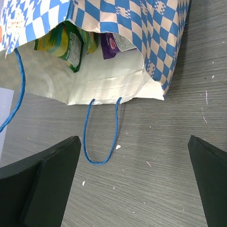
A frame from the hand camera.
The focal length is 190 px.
(1) What's the straight-line gap from fingertip to the green-yellow snack packet @ (66, 44) in cm? Just the number.
Solution: 30.0
(2) How much farther forward along the gripper's pointing direction is the bag @ (144, 29) than the fingertips in cm? Just the number.
Solution: 9.0
(3) Give the horizontal offset in the image from the fingertips to the bag @ (144, 29). Answer in cm. Just the number. Positive means right.
Solution: 0.9
